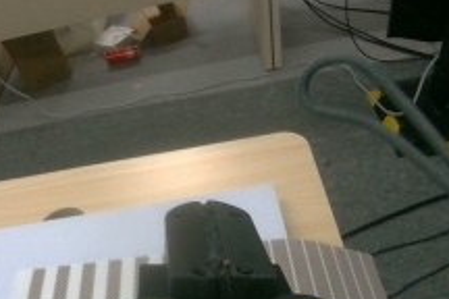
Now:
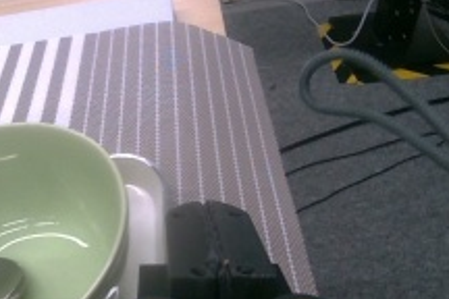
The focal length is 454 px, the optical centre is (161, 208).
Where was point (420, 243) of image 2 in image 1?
out of view
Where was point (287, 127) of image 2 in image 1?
[348, 209]
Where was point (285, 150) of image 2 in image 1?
[349, 235]
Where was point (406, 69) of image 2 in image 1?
out of view
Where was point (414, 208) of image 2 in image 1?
out of view
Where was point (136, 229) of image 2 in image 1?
out of view
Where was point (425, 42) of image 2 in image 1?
out of view
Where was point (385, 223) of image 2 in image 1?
out of view
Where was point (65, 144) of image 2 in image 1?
out of view
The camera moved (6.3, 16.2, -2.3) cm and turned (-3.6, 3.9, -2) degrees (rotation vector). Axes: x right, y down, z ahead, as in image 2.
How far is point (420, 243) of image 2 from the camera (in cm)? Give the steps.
Match in image 1: out of view, so can't triangulate
Estimated depth ≈ 94.8 cm
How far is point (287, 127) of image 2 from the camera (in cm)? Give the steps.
Match in image 1: (348, 209)
Lens distortion: small
With the camera's turn undone = (348, 209) rotated by (3.6, -3.9, 2) degrees = (313, 187)
Shift in y = 187 - 127 = 60 px
Pixels from centre = 187 - 208 = -21 px
Depth = (focal length · move down - pixels from centre · move ahead) / shift = (454 · 16.2 - (-21) · (-2.3)) / 60 = (7354.8 - 48.3) / 60 = 7306.5 / 60 = 121.8 cm
